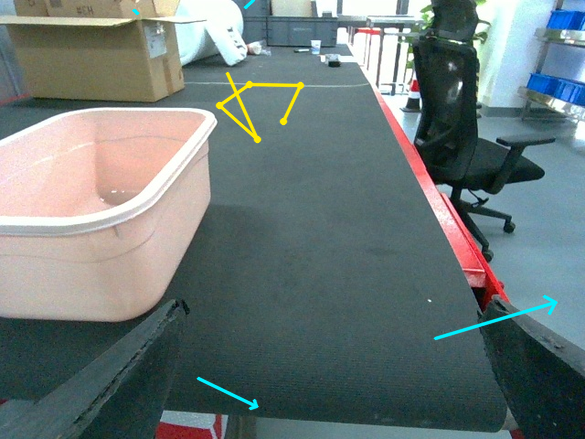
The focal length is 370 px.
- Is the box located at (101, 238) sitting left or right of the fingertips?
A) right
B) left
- B
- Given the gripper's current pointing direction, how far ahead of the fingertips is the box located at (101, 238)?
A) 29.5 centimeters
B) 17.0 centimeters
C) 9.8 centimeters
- B
